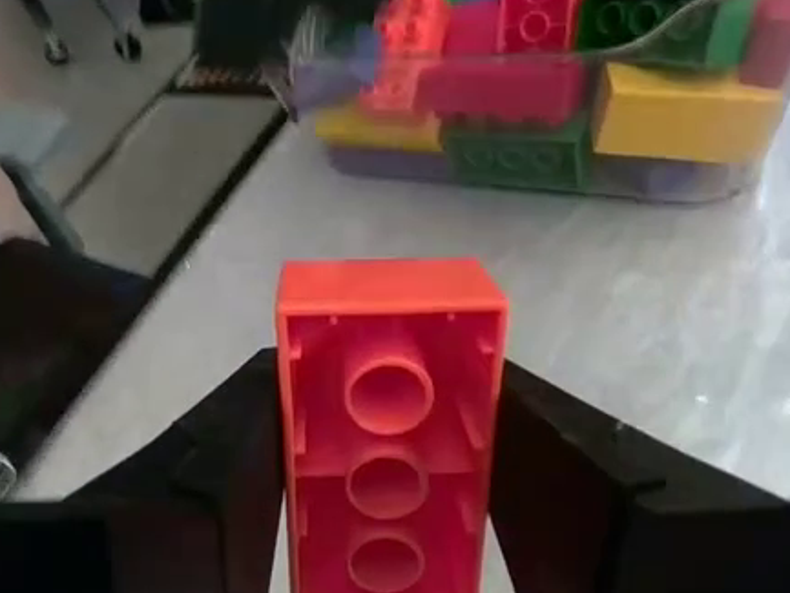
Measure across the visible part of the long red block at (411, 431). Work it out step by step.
Real span ≈ 3.1 cm
Edge pixels: (285, 431), (491, 431)
Span in the image = 491 − 285 = 206 px
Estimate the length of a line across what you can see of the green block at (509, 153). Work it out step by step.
Real span ≈ 6.7 cm
Edge pixels: (446, 153), (588, 153)
Span in the image = 588 − 446 = 142 px
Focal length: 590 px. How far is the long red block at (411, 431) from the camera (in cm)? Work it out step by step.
Depth = focal length × real span ÷ span in the image = 590 × 3.1 ÷ 206 = 8.9 cm
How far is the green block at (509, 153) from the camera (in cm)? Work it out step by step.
Depth = focal length × real span ÷ span in the image = 590 × 6.7 ÷ 142 = 27.8 cm
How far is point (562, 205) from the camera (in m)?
0.29
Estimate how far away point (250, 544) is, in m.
0.07
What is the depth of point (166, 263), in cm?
36.9
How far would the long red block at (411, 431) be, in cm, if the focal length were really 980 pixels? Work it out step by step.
Depth = focal length × real span ÷ span in the image = 980 × 3.1 ÷ 206 = 14.7 cm
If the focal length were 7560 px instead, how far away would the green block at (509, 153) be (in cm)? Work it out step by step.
Depth = focal length × real span ÷ span in the image = 7560 × 6.7 ÷ 142 = 356.7 cm
